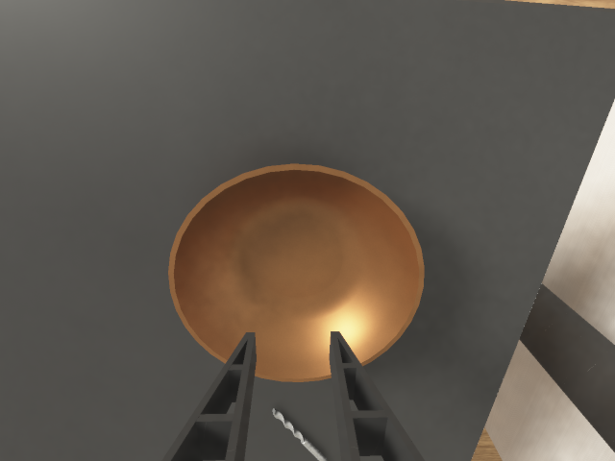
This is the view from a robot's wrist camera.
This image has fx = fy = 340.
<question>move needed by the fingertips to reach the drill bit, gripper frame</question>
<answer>It needs 0.1 inches right, 6.8 inches down and 3.0 inches forward.</answer>
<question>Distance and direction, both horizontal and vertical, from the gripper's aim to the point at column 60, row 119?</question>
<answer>The offset is 5.1 inches left and 3.6 inches up.</answer>
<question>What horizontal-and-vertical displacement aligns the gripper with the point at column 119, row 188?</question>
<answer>4.2 inches left and 2.0 inches up, then it's aligned.</answer>
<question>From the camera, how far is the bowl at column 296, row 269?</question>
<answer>Estimated at 9.1 inches.</answer>
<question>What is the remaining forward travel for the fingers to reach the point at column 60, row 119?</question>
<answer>3.3 inches along the approach axis.</answer>
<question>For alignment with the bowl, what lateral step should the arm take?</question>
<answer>0.1 inches right or so.</answer>
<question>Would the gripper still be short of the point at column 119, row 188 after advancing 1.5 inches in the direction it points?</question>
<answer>yes</answer>
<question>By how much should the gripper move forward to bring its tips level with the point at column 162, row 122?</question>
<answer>About 3.3 inches, forward only.</answer>
